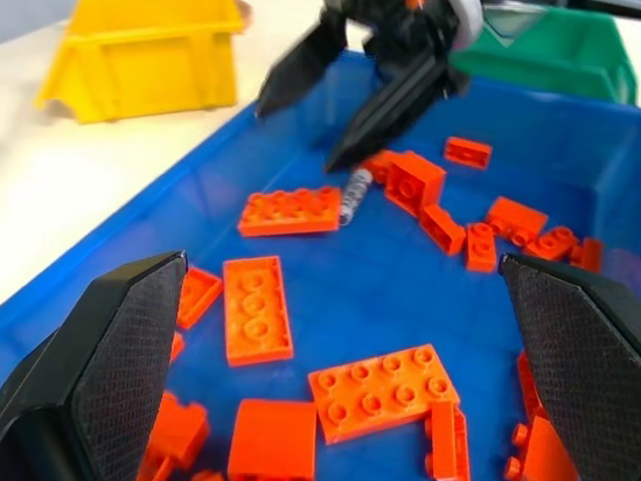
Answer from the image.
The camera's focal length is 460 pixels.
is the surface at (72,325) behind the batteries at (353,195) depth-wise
no
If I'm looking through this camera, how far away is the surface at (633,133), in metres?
0.288 m
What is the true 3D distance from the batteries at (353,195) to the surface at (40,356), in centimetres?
24.4 cm
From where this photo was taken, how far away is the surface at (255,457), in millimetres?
163 mm
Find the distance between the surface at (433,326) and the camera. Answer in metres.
0.235 m
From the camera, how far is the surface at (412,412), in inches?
7.7 in
